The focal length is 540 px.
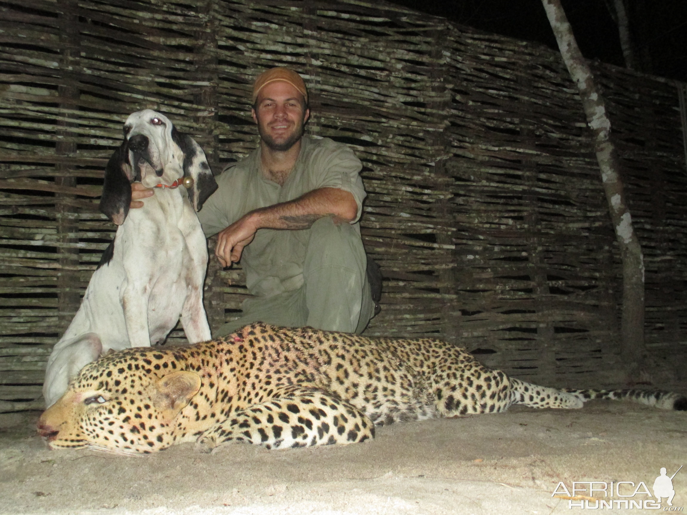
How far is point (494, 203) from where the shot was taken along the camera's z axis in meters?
5.32

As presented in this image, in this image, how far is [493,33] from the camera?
5.43m

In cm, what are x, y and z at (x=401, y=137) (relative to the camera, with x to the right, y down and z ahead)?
(52, -108, 480)

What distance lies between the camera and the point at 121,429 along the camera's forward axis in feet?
6.59

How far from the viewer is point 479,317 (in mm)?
4945

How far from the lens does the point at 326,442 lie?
2164 mm

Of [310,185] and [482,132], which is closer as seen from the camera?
[310,185]

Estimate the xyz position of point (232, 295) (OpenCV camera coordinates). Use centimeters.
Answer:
(-84, 29, 410)

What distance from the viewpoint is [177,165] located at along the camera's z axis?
3.18 meters

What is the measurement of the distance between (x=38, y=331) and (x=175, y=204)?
1408mm

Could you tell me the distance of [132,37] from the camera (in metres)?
3.80

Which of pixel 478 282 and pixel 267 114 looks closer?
pixel 267 114

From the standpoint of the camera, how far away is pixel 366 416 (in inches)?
93.5

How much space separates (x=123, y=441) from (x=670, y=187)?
6590 mm

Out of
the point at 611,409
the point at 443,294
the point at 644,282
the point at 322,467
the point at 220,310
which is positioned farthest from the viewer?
the point at 644,282

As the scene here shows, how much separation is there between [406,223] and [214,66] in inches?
79.2

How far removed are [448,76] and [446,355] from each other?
2904 millimetres

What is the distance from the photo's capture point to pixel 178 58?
3.95 m

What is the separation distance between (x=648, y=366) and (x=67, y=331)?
4.99 m

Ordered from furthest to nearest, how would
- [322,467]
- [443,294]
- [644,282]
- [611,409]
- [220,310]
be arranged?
1. [644,282]
2. [443,294]
3. [220,310]
4. [611,409]
5. [322,467]

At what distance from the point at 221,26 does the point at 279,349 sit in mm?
2772

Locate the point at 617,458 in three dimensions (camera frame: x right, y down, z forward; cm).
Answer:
(100, 74, 196)

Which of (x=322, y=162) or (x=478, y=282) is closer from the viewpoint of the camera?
(x=322, y=162)
